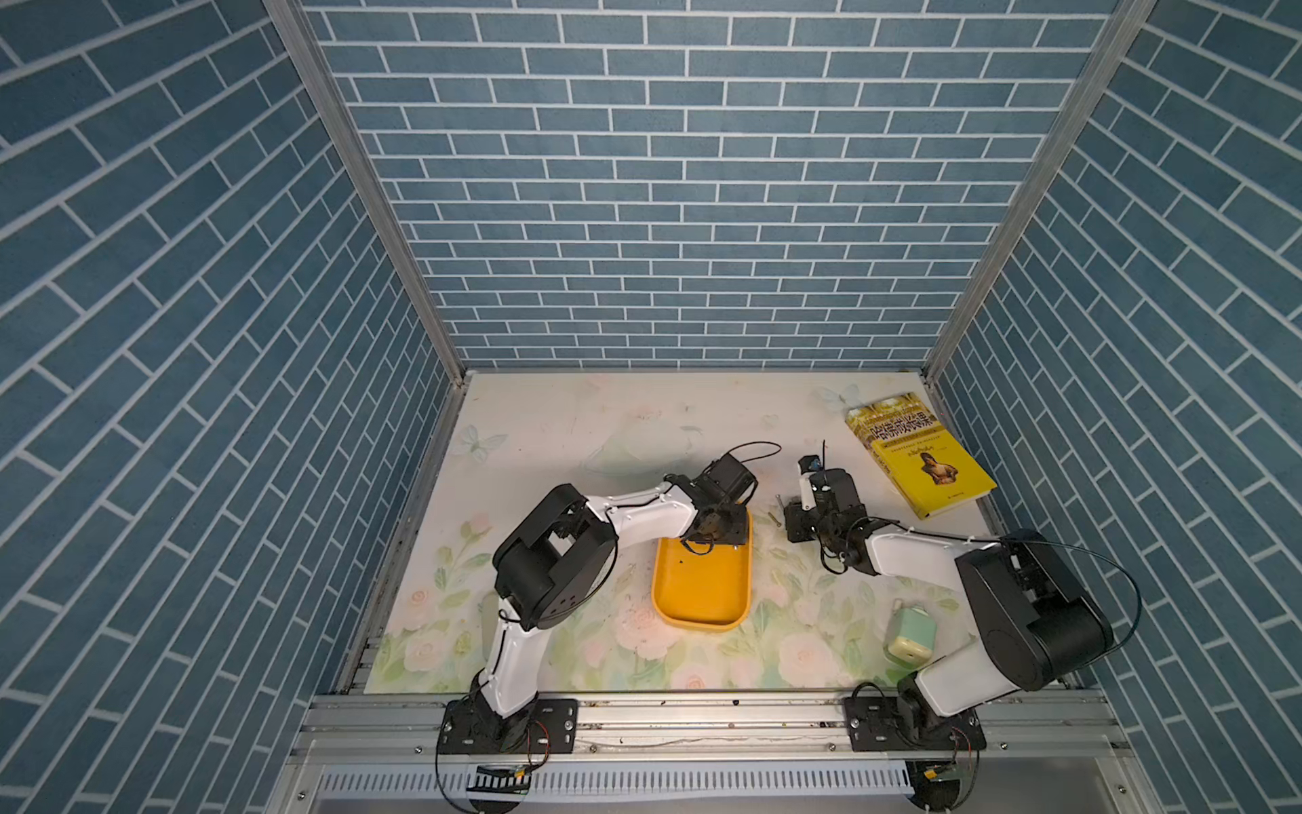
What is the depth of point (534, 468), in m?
1.050
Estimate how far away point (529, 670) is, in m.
0.616
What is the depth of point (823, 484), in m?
0.761
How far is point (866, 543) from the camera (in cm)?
67.4
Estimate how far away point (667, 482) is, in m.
0.704
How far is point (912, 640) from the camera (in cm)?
76.6
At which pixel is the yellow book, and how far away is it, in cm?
(935, 475), 101.1 cm
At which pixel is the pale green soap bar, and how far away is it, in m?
(913, 642), 0.765 m
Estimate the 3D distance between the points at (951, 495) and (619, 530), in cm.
74.2
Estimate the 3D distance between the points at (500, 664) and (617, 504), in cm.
24.0
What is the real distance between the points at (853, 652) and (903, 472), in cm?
37.4
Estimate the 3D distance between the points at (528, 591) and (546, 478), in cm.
55.2
